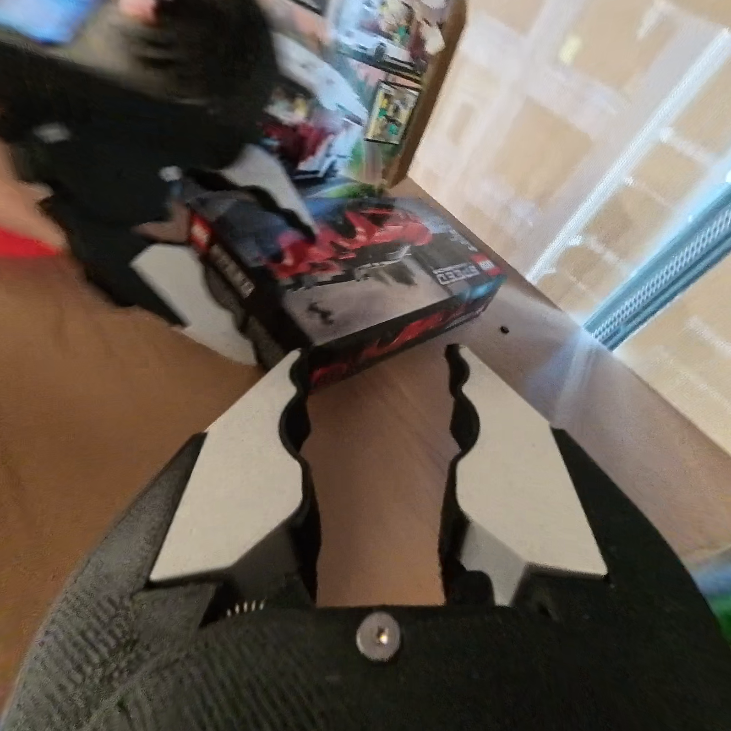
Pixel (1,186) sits 16 centimeters from the camera.
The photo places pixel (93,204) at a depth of 15 centimeters.
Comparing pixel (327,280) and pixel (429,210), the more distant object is pixel (429,210).
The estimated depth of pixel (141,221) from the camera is 17 centimeters.
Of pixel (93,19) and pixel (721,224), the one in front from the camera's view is pixel (93,19).
